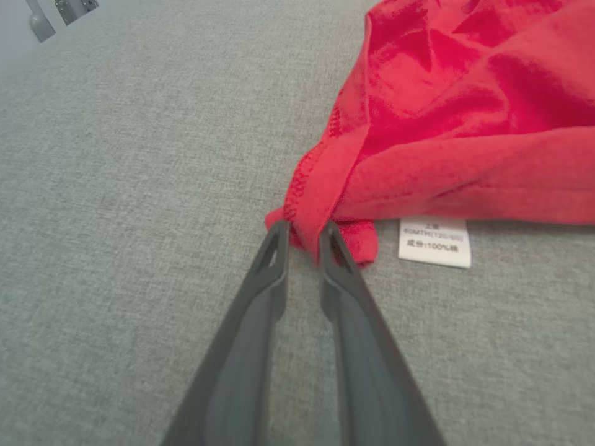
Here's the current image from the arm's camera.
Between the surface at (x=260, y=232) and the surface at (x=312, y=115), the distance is 7.3 centimeters.
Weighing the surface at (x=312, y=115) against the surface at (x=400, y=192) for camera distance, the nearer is the surface at (x=400, y=192).
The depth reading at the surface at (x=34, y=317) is 10.9 centimeters.
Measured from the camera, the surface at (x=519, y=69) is 11.8 centimeters away.
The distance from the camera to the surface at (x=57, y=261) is 12.0 centimeters.
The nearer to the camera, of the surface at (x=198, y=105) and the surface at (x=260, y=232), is the surface at (x=260, y=232).
